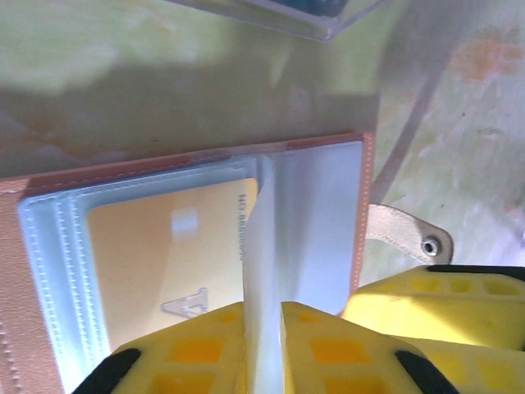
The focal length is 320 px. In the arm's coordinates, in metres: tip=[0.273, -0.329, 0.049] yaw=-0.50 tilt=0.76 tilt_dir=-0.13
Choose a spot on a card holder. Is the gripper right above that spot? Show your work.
Card holder: pixel (316, 193)
Going straight down, the gripper lands at: (222, 269)
Gap right in the picture: about 0.048 m
Gap up in the picture: about 0.019 m
Picture right, in the arm's axes = (cos(yaw), sin(yaw)) = (cos(-0.50), sin(-0.50)) = (0.878, -0.479)
Picture up, in the arm's axes = (-sin(yaw), cos(yaw)) = (0.479, 0.878)
Move = gap right * picture right + gap up * picture up = 0.048 * (0.878, -0.479) + 0.019 * (0.479, 0.878) = (0.051, -0.006) m
Target = tip + move = (0.273, -0.329) + (0.051, -0.006) = (0.324, -0.335) m
Length of the move = sqrt(0.051^2 + (-0.006)^2) = 0.051 m
Lined up (within 0.02 m)? 0.051 >= 0.02, so no
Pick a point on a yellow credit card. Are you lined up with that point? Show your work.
Yellow credit card: pixel (164, 254)
Going straight down, the gripper lands at: (222, 269)
Gap right in the picture: about -0.019 m
Gap up in the picture: about 0.010 m
Picture right, in the arm's axes = (cos(yaw), sin(yaw)) = (cos(-0.50), sin(-0.50)) = (0.878, -0.479)
Picture up, in the arm's axes = (-sin(yaw), cos(yaw)) = (0.479, 0.878)
Move = gap right * picture right + gap up * picture up = -0.019 * (0.878, -0.479) + 0.010 * (0.479, 0.878) = (-0.012, 0.018) m
Target = tip + move = (0.273, -0.329) + (-0.012, 0.018) = (0.261, -0.311) m
Length of the move = sqrt((-0.012)^2 + 0.018^2) = 0.022 m
Lined up (within 0.02 m)? 0.022 >= 0.02, so no
